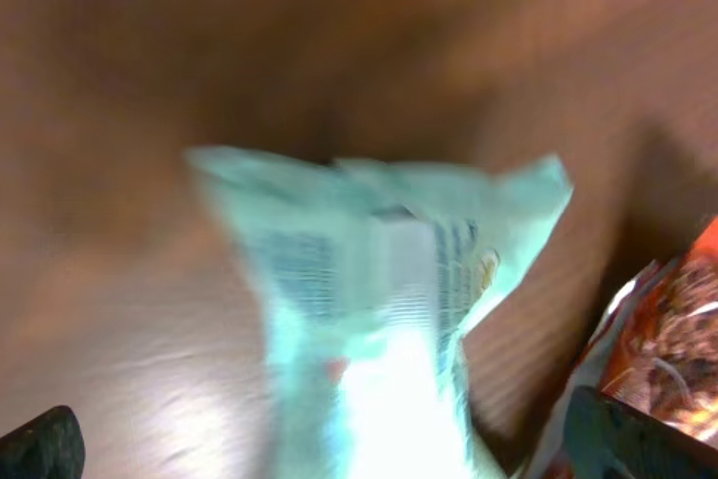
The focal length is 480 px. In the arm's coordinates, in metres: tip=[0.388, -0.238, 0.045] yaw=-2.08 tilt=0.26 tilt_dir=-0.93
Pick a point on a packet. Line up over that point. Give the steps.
Packet: at (390, 249)
Going straight down, the gripper lands at: (294, 347)
Offset right in the picture ~ 0.018 m
Offset up in the picture ~ 0.036 m
Picture right, in the arm's axes = (cos(yaw), sin(yaw)) = (cos(-2.08), sin(-2.08)) = (-0.487, -0.873)
Picture up, in the arm's axes = (-sin(yaw), cos(yaw)) = (0.873, -0.487)
Move = offset right * picture right + offset up * picture up = 0.018 * (-0.487, -0.873) + 0.036 * (0.873, -0.487) = (0.023, -0.033) m
New position = tip + move = (0.388, -0.238) + (0.023, -0.033) = (0.411, -0.271) m
Distance to move = sqrt(0.023**2 + (-0.033)**2) = 0.040 m
Lined up before the move (within 0.02 m)? 0.040 >= 0.02, so no
